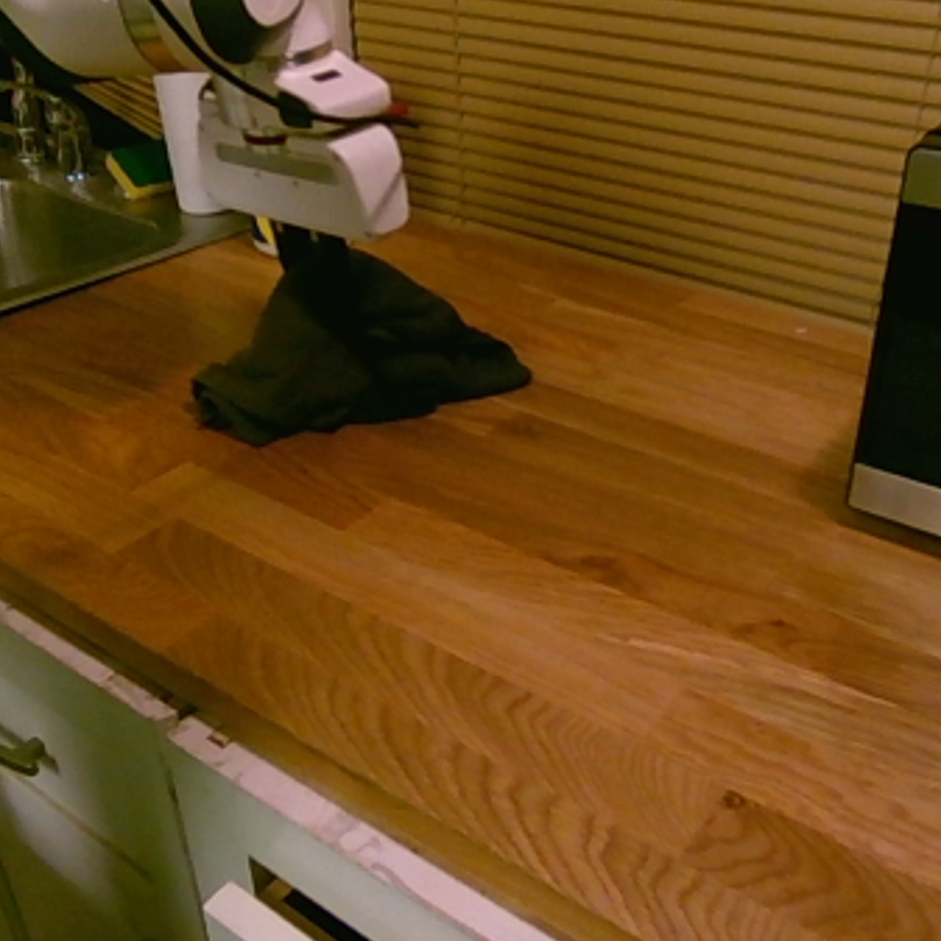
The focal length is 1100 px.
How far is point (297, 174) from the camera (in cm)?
77.7
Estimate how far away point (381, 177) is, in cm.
73.7
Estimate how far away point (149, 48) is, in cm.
64.4
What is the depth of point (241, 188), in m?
0.832
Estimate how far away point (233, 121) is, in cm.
75.4
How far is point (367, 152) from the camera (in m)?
0.728
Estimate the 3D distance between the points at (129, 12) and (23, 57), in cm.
8.8
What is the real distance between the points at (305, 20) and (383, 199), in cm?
12.5
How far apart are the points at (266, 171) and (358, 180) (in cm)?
11.0
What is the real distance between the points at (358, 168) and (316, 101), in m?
0.049
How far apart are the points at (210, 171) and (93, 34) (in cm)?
20.9
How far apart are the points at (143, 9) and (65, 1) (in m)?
0.051
